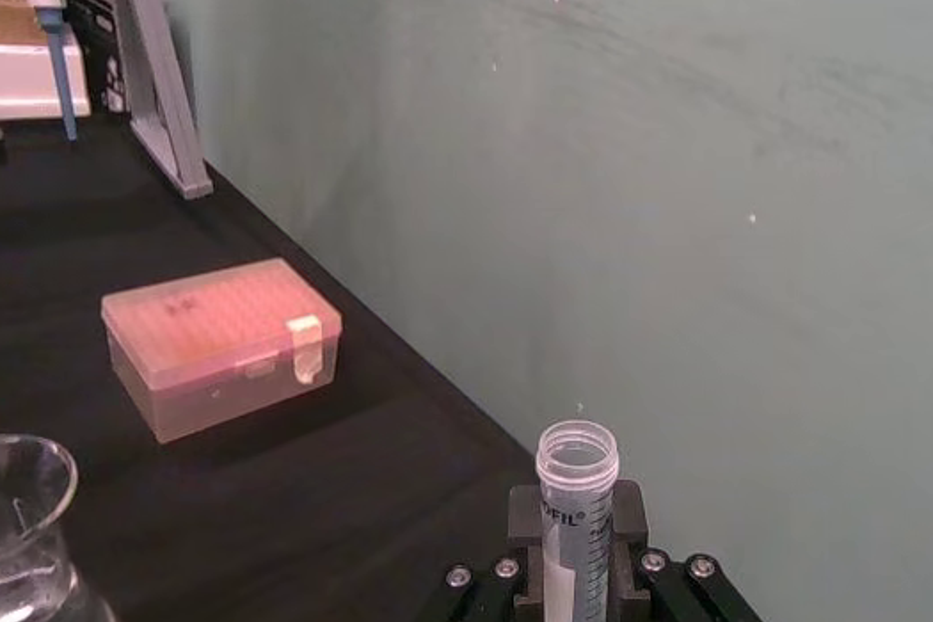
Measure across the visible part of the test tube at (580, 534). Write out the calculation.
Actual size ≈ 1.4 cm
Endpoints: (542, 534), (610, 534)
Size in the image = 610 - 542 = 68 px
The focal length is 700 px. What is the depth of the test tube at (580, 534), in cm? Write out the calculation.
Distance from the camera = focal length × actual size / size in the image = 700 × 1.4 / 68 = 14.4 cm
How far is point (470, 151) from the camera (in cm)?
93.9
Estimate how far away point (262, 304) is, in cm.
43.6
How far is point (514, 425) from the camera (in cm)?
103.3
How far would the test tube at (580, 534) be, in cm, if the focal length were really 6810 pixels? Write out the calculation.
Distance from the camera = focal length × actual size / size in the image = 6810 × 1.4 / 68 = 140.2 cm
